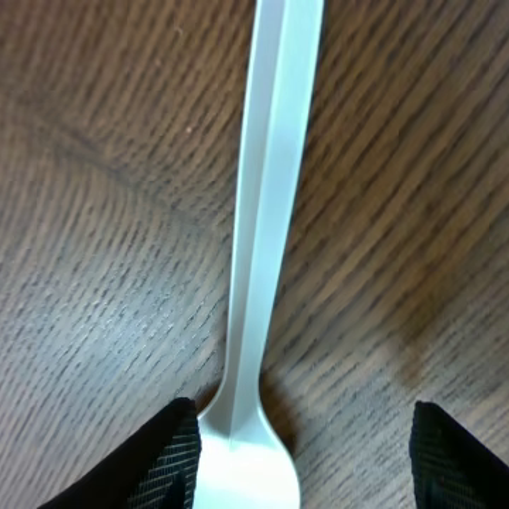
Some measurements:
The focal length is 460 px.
Operator: Along the gripper's pointing direction, how far is the fingertip plane from the white spoon?
Robot: Approximately 0.012 meters
Operator: In the tool frame, what's the up-or-down component of the offset to the white spoon from the tool axis?
Robot: Down by 0.028 meters
Operator: With respect to the gripper, is the white spoon located on the left or on the right?
Robot: Left
